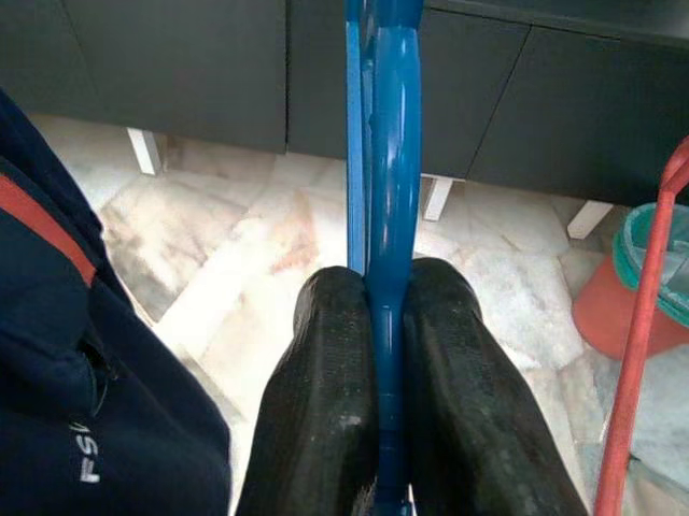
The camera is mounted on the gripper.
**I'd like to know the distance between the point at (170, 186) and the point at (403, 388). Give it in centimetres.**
About 114.4 centimetres.

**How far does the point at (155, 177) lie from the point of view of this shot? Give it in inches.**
About 43.9 inches.

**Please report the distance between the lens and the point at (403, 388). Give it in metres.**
It's roughly 0.076 metres from the lens.

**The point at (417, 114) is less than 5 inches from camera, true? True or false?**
True.

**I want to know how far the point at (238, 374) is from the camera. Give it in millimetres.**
The camera is 849 millimetres from the point at (238, 374).

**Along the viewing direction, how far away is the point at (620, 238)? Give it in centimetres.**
Close to 82.2 centimetres.

